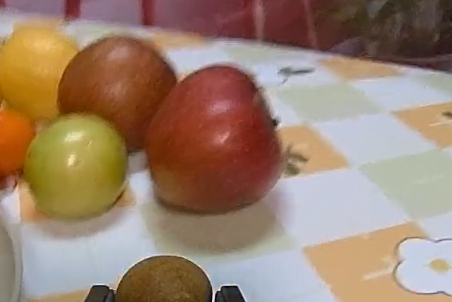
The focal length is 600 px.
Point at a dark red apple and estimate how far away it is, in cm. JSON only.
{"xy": [213, 139], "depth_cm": 23.4}
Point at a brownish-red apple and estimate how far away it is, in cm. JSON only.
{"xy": [116, 87], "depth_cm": 29.8}
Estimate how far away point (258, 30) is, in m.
1.028
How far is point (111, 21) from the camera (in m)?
0.979
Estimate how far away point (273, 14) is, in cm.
102.0
